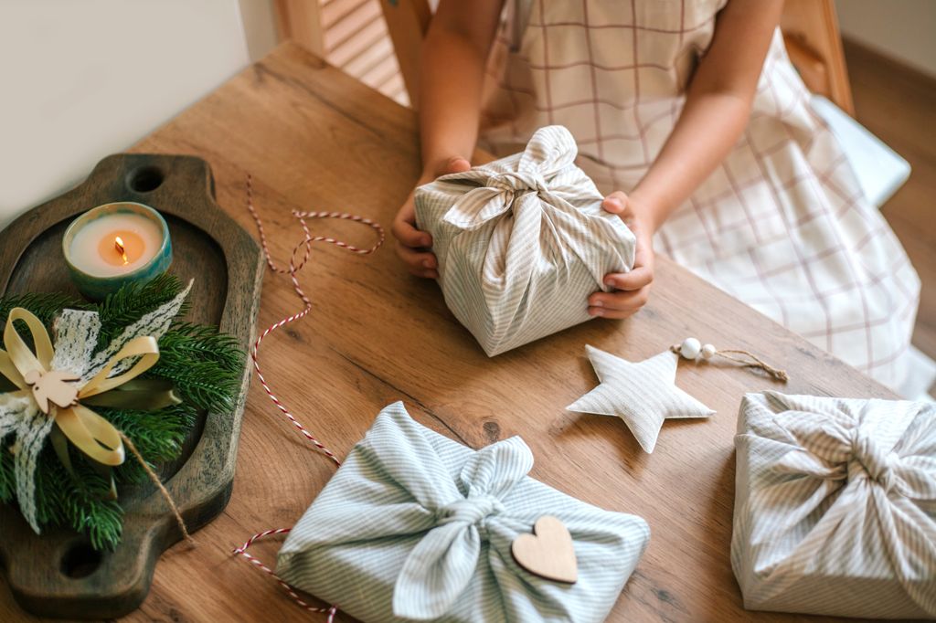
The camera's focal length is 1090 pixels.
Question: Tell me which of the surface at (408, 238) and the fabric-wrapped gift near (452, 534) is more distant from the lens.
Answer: surface at (408, 238)

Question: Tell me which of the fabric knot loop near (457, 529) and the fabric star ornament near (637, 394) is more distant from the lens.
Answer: fabric star ornament

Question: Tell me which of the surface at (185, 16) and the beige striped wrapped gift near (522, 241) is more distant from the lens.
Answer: surface at (185, 16)

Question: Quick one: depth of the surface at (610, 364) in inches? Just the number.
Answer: 31.2

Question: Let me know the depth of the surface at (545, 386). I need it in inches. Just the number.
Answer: 31.2

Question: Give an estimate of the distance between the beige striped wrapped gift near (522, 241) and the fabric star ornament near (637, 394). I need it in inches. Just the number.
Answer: 5.3

